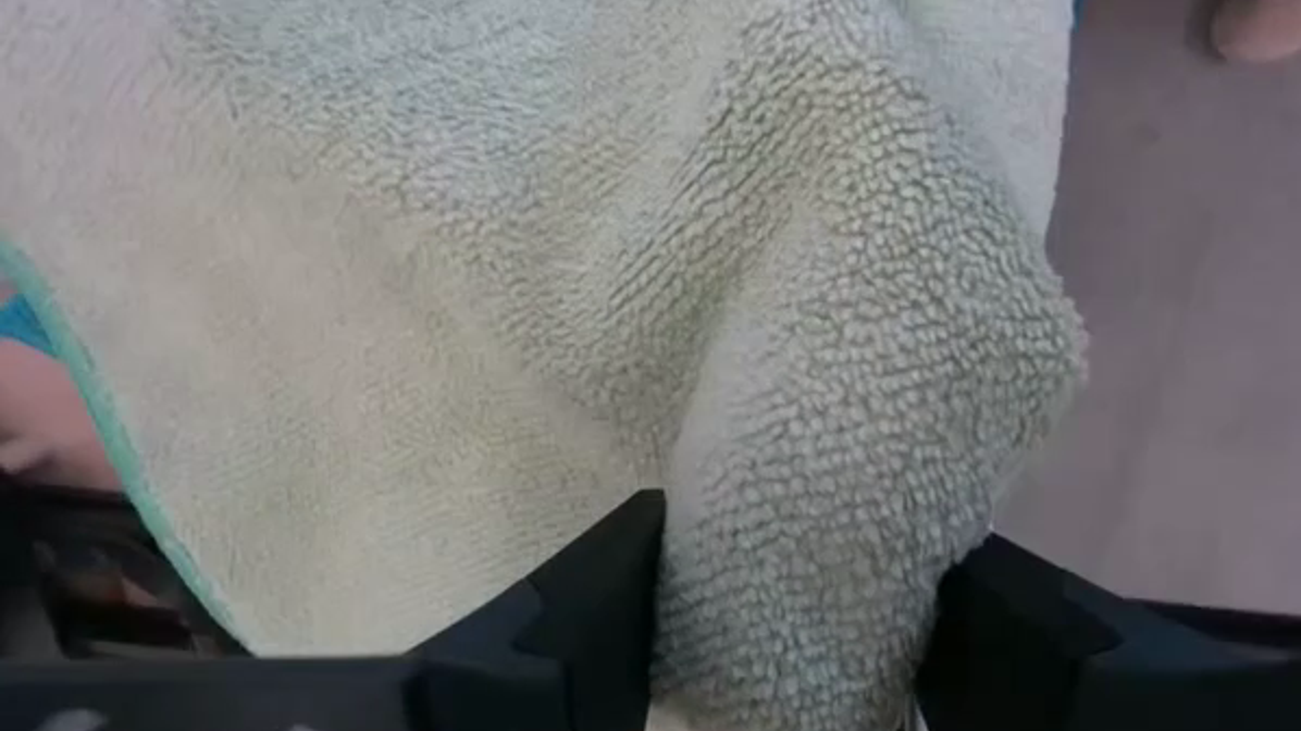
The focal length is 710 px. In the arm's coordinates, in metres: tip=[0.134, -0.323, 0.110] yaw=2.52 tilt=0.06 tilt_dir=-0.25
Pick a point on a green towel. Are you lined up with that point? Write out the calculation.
Green towel: at (816, 499)
Where the gripper would land: (768, 519)
Error right in the picture ≈ 0.004 m
Error up in the picture ≈ 0.018 m
Picture right, in the arm's axes = (cos(yaw), sin(yaw)) = (cos(2.52), sin(2.52)) = (-0.813, 0.582)
Picture up, in the arm's axes = (-sin(yaw), cos(yaw)) = (-0.582, -0.813)
Move = error right * picture right + error up * picture up = 0.004 * (-0.813, 0.582) + 0.018 * (-0.582, -0.813) = (-0.014, -0.012) m
New position = tip + move = (0.134, -0.323) + (-0.014, -0.012) = (0.120, -0.335) m
Length of the move = sqrt((-0.014)^2 + (-0.012)^2) = 0.018 m
Lined up (within 0.02 m)? 0.018 < 0.02, so yes
